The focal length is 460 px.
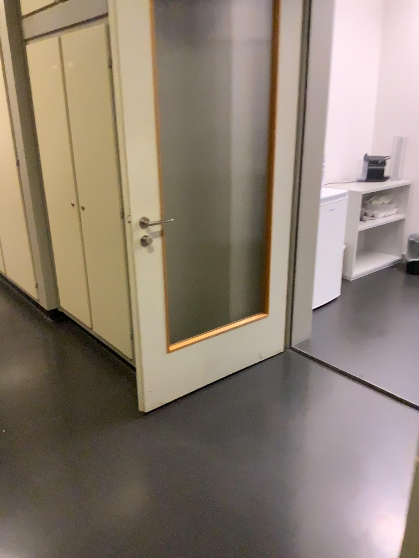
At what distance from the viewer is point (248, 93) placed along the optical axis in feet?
7.75

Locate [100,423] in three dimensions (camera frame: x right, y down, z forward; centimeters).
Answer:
(-53, 74, 228)

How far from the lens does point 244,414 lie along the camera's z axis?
2326 mm

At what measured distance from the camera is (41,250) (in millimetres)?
3297

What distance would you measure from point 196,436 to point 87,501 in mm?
566

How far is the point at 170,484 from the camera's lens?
6.23 ft

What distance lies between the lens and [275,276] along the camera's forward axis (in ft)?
8.87

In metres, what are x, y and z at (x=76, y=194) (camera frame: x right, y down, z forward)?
(-0.77, -0.46, 2.70)

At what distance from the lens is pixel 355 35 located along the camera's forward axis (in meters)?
4.02

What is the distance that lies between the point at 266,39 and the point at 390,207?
2501 mm

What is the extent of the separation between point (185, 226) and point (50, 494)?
1.47 metres

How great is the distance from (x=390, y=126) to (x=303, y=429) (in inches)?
125

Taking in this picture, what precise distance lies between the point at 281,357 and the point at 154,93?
173cm

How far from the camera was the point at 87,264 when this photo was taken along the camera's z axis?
9.20ft

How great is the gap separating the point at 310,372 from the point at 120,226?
1355mm

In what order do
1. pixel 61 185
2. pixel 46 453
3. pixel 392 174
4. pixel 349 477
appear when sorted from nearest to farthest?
pixel 349 477 → pixel 46 453 → pixel 61 185 → pixel 392 174

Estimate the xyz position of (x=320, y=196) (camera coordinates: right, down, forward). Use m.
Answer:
(0.75, -0.51, 3.07)

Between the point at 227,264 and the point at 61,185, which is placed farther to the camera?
the point at 61,185

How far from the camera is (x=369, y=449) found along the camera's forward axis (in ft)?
6.80

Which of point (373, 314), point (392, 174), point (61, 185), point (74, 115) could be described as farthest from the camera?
point (392, 174)

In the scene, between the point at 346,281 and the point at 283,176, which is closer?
the point at 283,176

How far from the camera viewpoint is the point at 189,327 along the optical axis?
279 centimetres

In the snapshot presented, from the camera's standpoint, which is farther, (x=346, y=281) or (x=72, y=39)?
(x=346, y=281)
